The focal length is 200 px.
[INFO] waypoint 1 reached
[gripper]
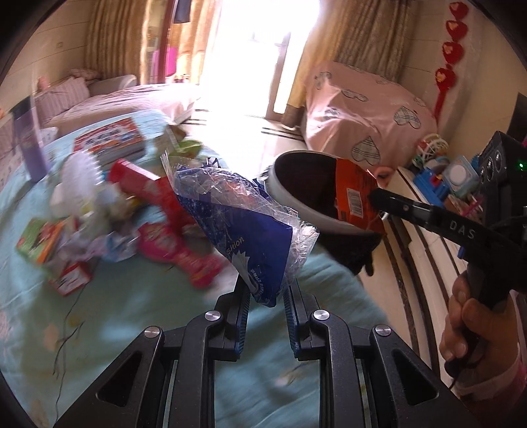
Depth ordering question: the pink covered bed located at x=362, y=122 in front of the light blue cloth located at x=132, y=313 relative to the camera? Nope
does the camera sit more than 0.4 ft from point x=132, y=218 Yep
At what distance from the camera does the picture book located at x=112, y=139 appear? ~1 ft
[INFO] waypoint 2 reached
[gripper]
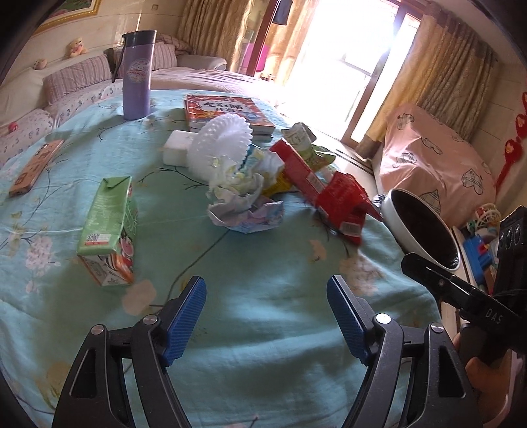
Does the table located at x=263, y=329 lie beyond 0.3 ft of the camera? Yep
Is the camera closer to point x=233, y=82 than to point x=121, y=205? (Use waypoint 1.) Nope
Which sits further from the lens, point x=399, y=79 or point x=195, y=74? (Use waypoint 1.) Point x=195, y=74
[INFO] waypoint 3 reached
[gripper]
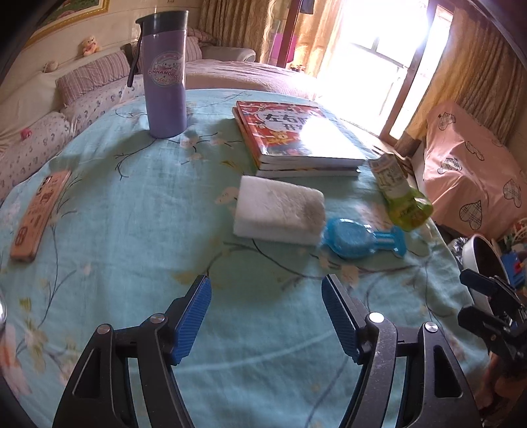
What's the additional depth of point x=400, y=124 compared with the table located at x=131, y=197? ~5 ft
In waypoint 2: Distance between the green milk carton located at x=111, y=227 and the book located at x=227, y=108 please ~1 ft
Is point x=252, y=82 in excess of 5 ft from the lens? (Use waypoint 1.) Yep
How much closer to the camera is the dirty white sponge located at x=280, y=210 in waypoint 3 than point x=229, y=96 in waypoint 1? 7 ft
